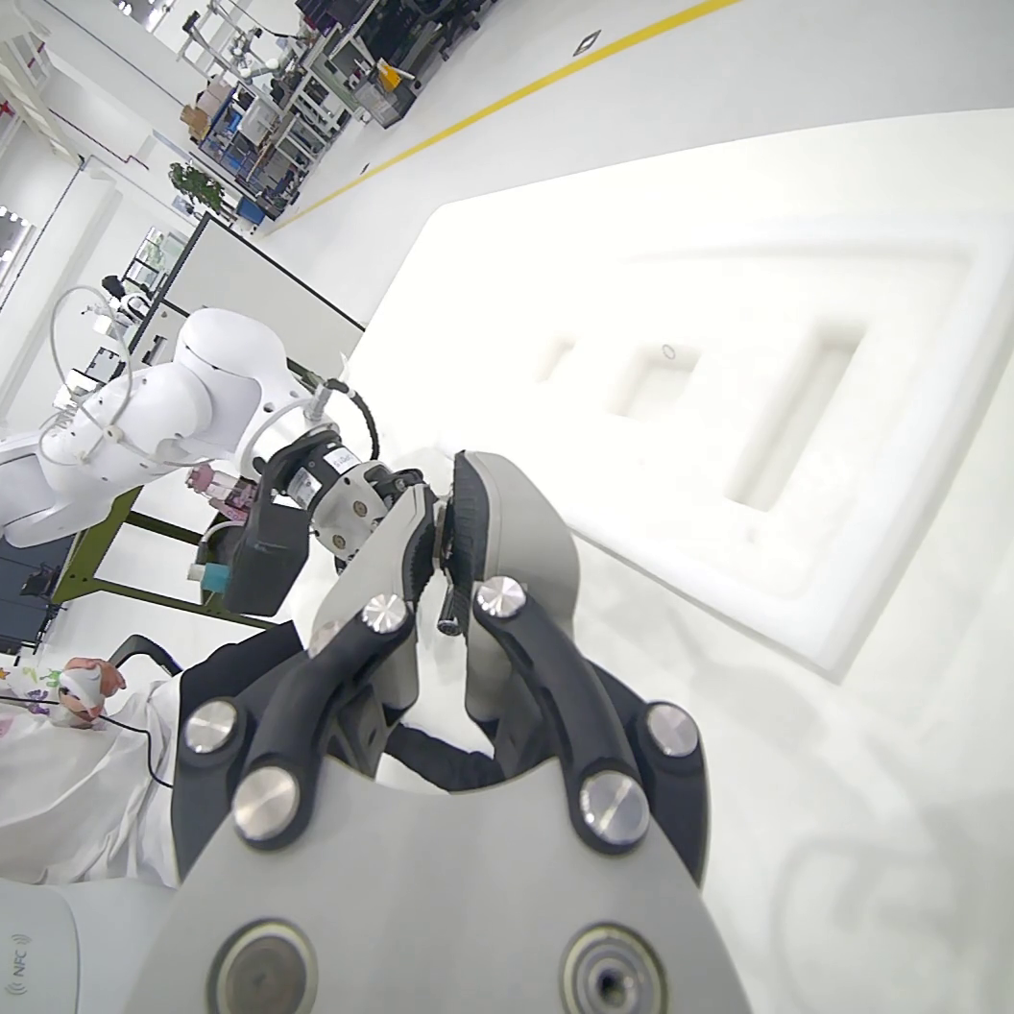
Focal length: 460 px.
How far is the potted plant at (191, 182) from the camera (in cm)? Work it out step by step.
Actual size ≈ 66.2 cm
Edge pixels: (169, 170), (224, 200)
Apparent size = √((224 − 169)² + (200 − 170)²) = 63 px
Distance = focal length × actual size / apparent size = 460 × 66.2 / 63 = 483.4 cm
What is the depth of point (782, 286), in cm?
24.0
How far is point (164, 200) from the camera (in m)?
5.26
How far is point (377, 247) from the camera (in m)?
2.75
